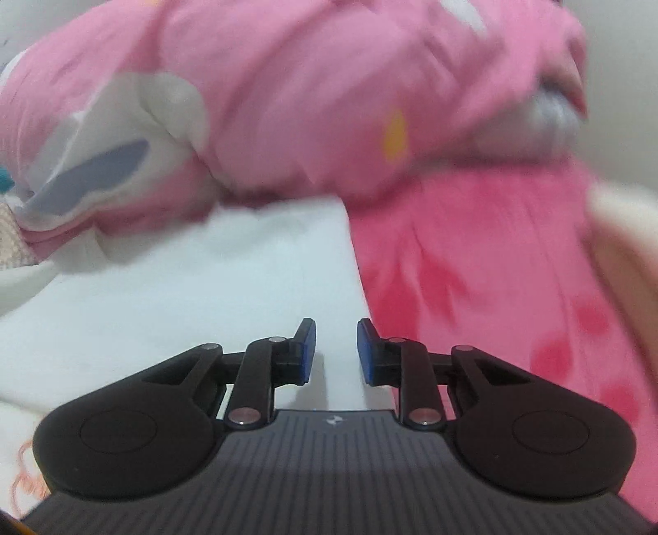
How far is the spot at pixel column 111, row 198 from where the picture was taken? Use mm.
234

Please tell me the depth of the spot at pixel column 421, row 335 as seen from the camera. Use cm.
18.9

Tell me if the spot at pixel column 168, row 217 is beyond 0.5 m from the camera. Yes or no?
No.

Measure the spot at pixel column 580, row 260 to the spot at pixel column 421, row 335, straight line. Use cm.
19.6

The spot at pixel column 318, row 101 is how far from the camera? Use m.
0.209

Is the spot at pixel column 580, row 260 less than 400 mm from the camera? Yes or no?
Yes.

